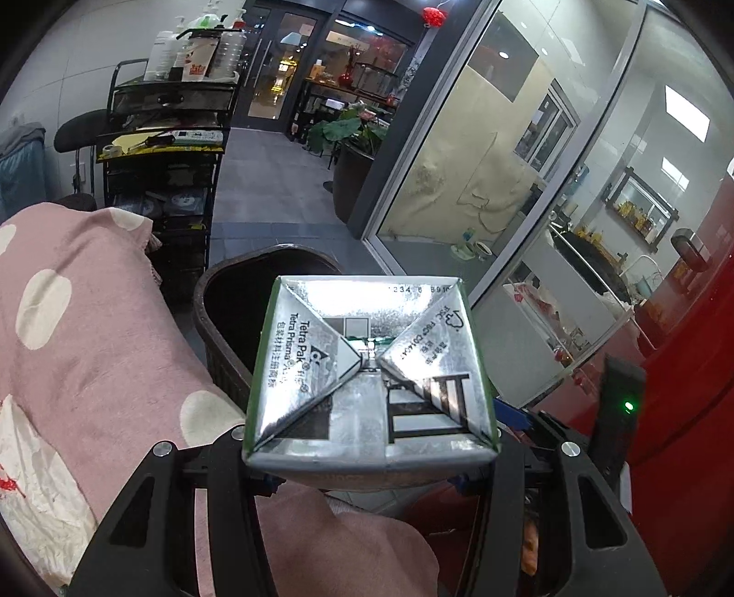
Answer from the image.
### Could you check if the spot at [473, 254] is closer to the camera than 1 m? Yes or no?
No.

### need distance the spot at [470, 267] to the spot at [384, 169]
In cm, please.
Roughly 100.4 cm in a straight line.

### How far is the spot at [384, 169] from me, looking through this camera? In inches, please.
That's 57.0 in.

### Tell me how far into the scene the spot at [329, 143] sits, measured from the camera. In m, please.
It's about 1.780 m away.

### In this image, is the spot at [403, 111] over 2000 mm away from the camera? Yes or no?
No.

